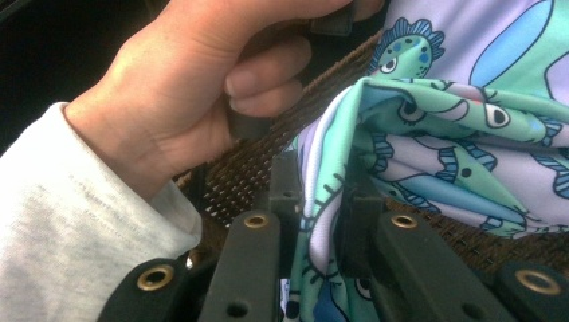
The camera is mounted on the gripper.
Input: Compute the depth of the point at (518, 302) in camera coordinates. Give it in inches. No need to be exact.
Output: 2in
Input: How much distance lies between the point at (518, 302) and the point at (219, 47), point to point? Give it in inches. No need to be exact.
Output: 5in
Input: Where along the depth axis is the point at (219, 47), counting from the camera? Give it in inches. No need to be exact.
Output: 4in
Input: From the camera's point of view, is the point at (285, 62) more than 4in away?
Output: yes
Input: Which is nearer to us in this shot, the point at (212, 298) or the point at (322, 223)?
Output: the point at (212, 298)
Input: How much larger is the depth of the point at (32, 176) than that of the point at (220, 301)? Give it in inches. No need to be exact.
Output: 3in
Input: Can you estimate how far the point at (285, 62) is from the point at (212, 298)? Give it in inches. No need to be exact.
Output: 4in
Input: Say how far the point at (32, 176) is from the point at (322, 223). Give it in inches. No need to be exact.
Output: 5in
